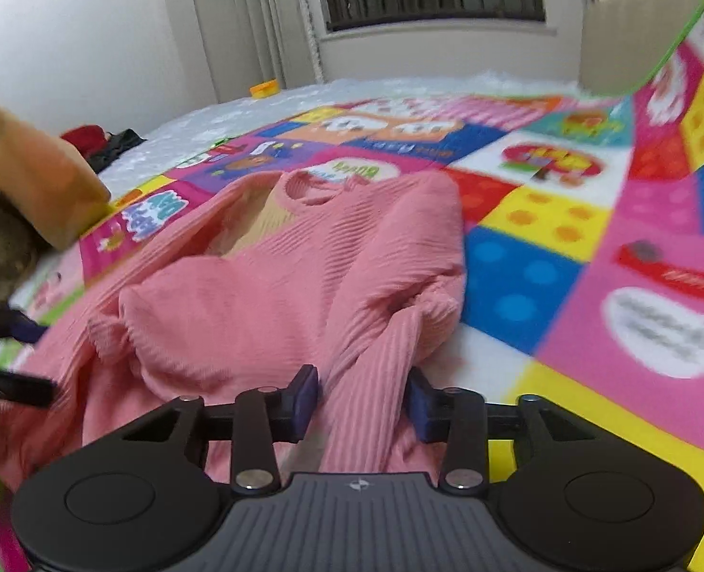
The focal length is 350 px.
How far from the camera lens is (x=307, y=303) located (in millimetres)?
167

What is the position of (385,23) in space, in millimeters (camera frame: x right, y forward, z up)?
(202, 1775, 1647)

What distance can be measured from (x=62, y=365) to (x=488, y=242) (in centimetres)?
28.7

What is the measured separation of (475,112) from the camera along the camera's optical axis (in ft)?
1.831

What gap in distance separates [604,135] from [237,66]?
7.457 feet

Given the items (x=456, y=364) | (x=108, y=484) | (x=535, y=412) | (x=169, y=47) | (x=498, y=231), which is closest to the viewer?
(x=108, y=484)

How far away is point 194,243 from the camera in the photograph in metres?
0.228

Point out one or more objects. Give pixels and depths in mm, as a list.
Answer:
- pink ribbed sweater (279, 273): 186 mm
- colourful play mat (570, 235): 238 mm

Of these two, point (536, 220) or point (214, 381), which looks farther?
point (536, 220)

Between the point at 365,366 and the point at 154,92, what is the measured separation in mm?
2067

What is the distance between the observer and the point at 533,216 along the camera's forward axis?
0.875 ft

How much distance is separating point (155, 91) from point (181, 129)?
766mm

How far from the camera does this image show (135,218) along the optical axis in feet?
1.420

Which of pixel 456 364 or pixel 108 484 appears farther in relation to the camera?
pixel 456 364

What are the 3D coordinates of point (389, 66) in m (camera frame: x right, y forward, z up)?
(0.223, 1.871, 1.338)

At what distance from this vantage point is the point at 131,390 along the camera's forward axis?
14.4cm

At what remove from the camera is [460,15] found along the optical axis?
1566 mm

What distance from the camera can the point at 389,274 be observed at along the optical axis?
0.514 ft
